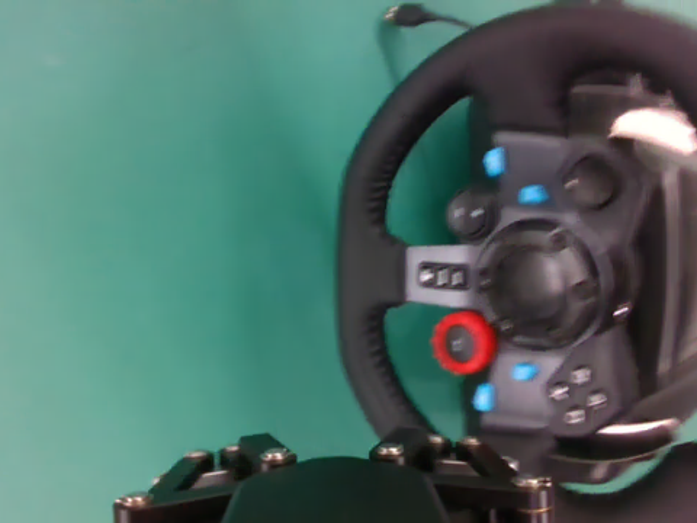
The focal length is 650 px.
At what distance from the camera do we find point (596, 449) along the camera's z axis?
10.82 inches

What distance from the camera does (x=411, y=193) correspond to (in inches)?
15.48

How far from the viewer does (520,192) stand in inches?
10.35

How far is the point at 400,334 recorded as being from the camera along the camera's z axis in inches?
15.38

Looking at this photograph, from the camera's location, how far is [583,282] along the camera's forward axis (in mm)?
251

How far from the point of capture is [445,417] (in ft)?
1.334

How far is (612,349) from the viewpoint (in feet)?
0.845

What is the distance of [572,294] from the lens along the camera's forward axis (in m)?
0.251
